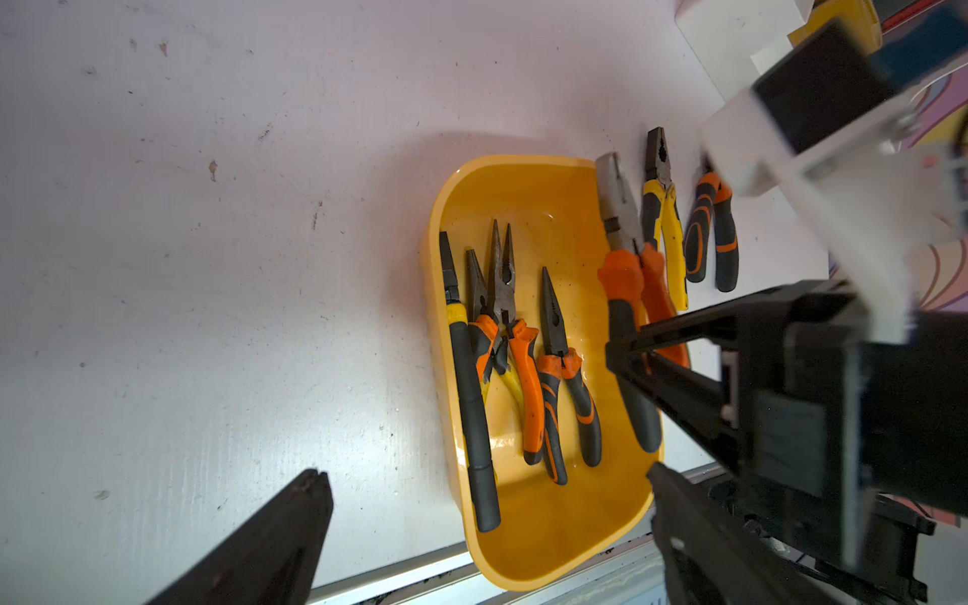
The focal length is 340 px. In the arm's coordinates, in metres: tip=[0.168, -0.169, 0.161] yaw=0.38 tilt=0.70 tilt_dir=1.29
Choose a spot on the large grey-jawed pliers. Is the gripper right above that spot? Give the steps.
Large grey-jawed pliers: pixel (624, 272)
Going straight down, the gripper lands at: (383, 391)
Offset right in the picture ~ 0.116 m
Offset up in the picture ~ 0.070 m
Picture right, in the arm's axes = (cos(yaw), sin(yaw)) = (cos(0.38), sin(0.38)) = (0.929, 0.371)
Picture up, in the arm's axes = (-sin(yaw), cos(yaw)) = (-0.371, 0.929)
Move = offset right * picture right + offset up * picture up = 0.116 * (0.929, 0.371) + 0.070 * (-0.371, 0.929) = (0.082, 0.108) m
New position = tip + move = (0.168, -0.169) + (0.082, 0.108) = (0.250, -0.061) m
Length of the move = sqrt(0.082**2 + 0.108**2) = 0.136 m
Lined up (within 0.02 m)? 0.136 >= 0.02, so no
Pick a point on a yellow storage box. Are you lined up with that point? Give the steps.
Yellow storage box: pixel (550, 535)
Going straight down, the gripper lands at: (383, 391)
Offset right in the picture ~ 0.106 m
Offset up in the picture ~ -0.094 m
Picture right, in the arm's axes = (cos(yaw), sin(yaw)) = (cos(0.38), sin(0.38)) = (0.929, 0.371)
Picture up, in the arm's axes = (-sin(yaw), cos(yaw)) = (-0.371, 0.929)
Move = offset right * picture right + offset up * picture up = 0.106 * (0.929, 0.371) + (-0.094) * (-0.371, 0.929) = (0.133, -0.048) m
New position = tip + move = (0.168, -0.169) + (0.133, -0.048) = (0.301, -0.217) m
Length of the move = sqrt(0.133**2 + (-0.048)**2) = 0.141 m
Lined up (within 0.02 m)? 0.141 >= 0.02, so no
